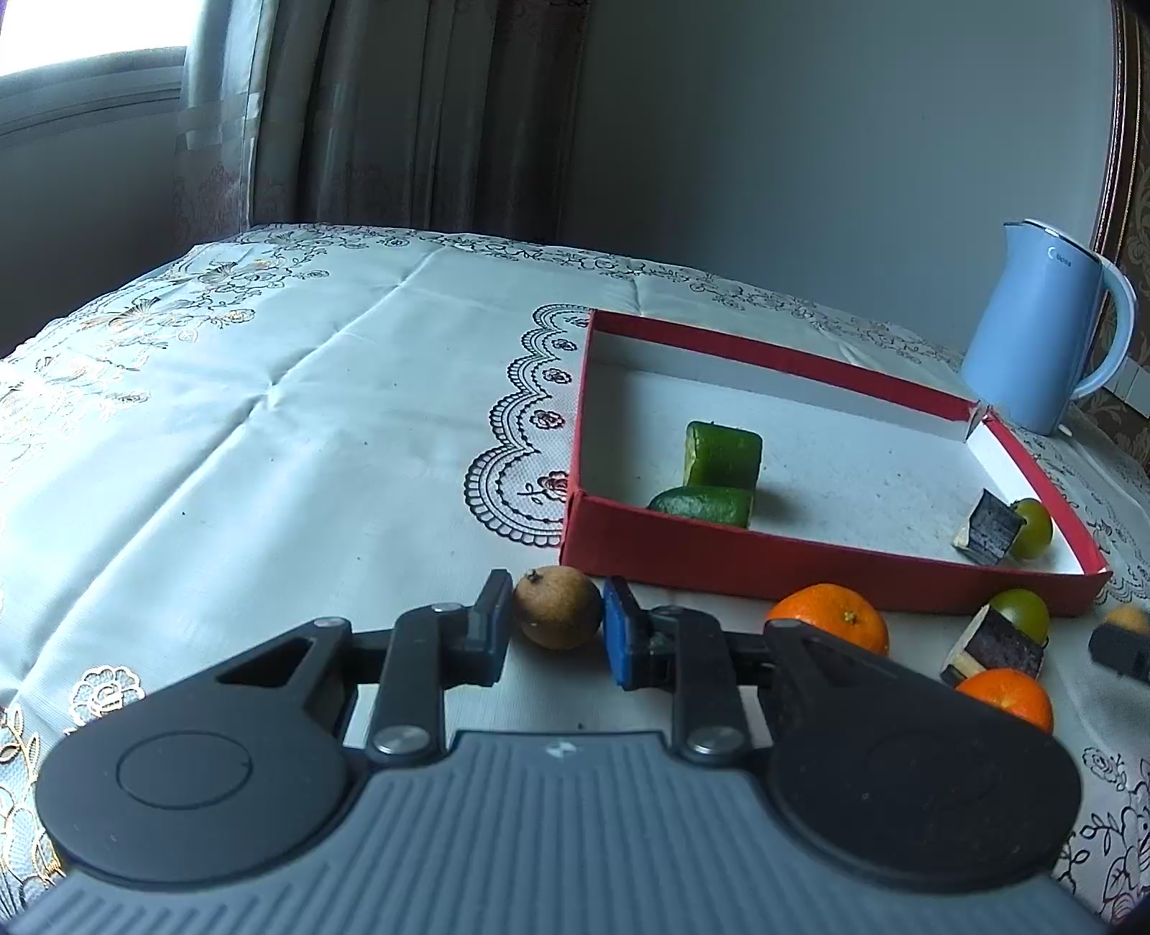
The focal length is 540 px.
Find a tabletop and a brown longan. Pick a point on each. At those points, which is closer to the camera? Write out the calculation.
Tabletop: at (288, 432), depth ≈ 22.6 cm
Brown longan: at (558, 606), depth ≈ 14.2 cm
Compare the depths: 14.2 < 22.6
Closer to the camera: brown longan
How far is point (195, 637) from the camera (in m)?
0.130
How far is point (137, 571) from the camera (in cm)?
14.3
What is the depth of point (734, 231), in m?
1.122
